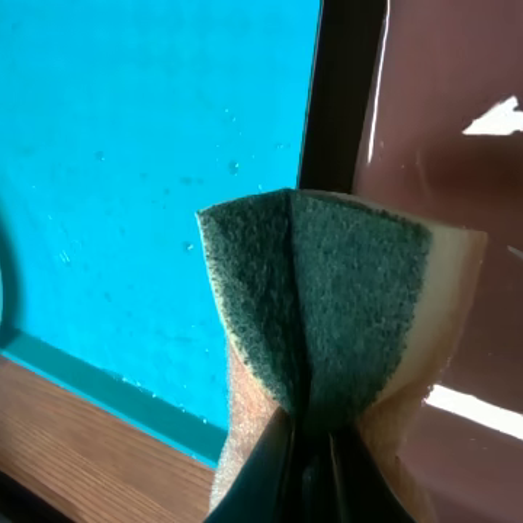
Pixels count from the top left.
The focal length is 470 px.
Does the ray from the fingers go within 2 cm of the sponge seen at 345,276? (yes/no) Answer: No
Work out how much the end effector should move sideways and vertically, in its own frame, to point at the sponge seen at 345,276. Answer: 0.7 cm right, 3.1 cm up
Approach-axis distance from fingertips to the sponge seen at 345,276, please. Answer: ~0.8 cm
